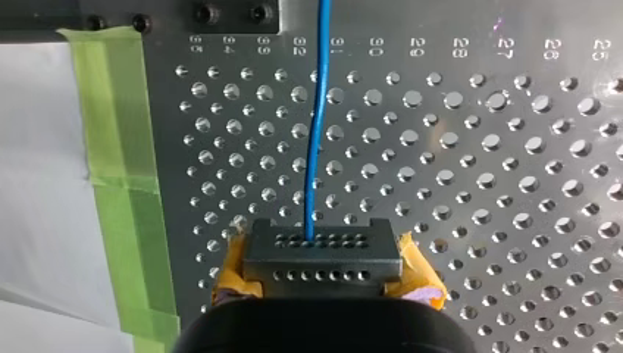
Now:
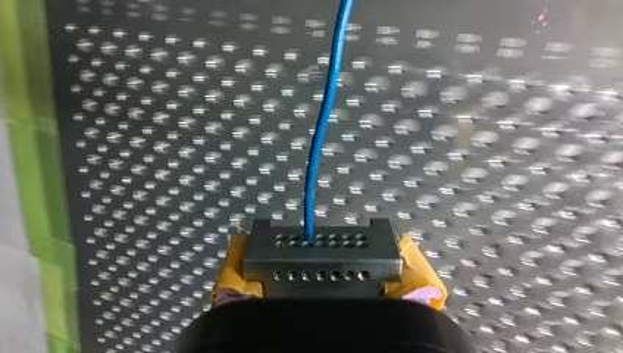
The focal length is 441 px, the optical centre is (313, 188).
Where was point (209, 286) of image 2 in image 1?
hidden
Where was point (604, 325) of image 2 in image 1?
out of view
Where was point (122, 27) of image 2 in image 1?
[257, 65]
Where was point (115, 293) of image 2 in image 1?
out of view
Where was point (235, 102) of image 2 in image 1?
[403, 139]
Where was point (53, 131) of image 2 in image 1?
[158, 190]
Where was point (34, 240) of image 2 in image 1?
[125, 314]
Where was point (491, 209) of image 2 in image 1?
out of view
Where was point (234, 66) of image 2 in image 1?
[404, 99]
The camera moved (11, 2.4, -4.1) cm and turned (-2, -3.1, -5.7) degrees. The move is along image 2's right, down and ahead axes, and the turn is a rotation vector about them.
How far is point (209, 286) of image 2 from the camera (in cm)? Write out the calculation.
Match in image 1: hidden, so can't triangulate
Depth ~ 32.7 cm
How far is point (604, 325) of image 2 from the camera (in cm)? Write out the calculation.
Match in image 1: out of view, so can't triangulate
Depth ~ 23.7 cm
